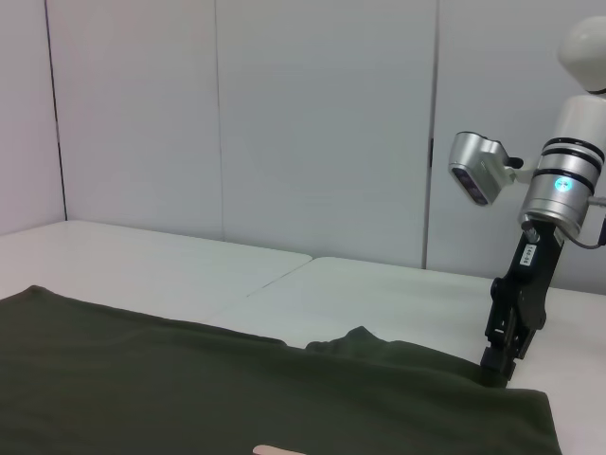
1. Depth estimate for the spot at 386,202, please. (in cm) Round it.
91 centimeters
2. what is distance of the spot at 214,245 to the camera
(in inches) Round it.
41 inches
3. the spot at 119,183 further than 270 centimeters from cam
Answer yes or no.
no
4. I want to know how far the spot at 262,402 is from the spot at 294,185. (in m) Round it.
0.53 meters
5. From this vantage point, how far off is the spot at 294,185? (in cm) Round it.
98 centimeters
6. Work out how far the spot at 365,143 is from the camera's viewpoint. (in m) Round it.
0.91 meters
